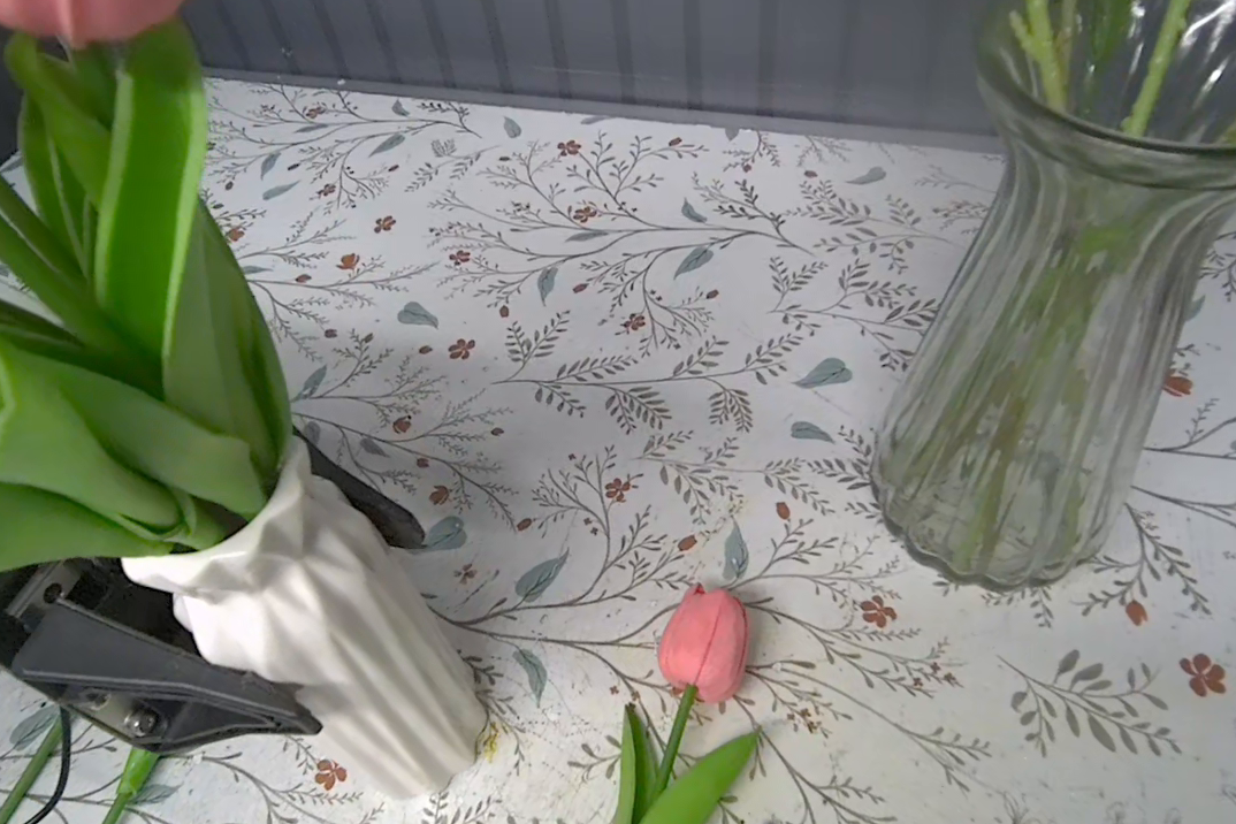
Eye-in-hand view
<question>What's the range from the camera to the bench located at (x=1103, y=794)?
(1) 42.1 centimeters
(2) 29.7 centimeters</question>
<answer>2</answer>
<question>What's the range from the camera to the white vase?
(1) 25.7 centimeters
(2) 14.3 centimeters</question>
<answer>1</answer>
<question>What's the range from the camera to the pink tulip?
(1) 31.8 centimeters
(2) 57.9 centimeters
(3) 17.5 centimeters</question>
<answer>1</answer>
<question>Could you tell me whether the pink tulip would fit into a gap 2 centimeters wide?
(1) Yes
(2) No</question>
<answer>2</answer>
<question>How long would a straight line from the white vase located at (x=361, y=662) to the bench be?
(1) 28.1 centimeters
(2) 13.7 centimeters
(3) 6.7 centimeters</question>
<answer>1</answer>
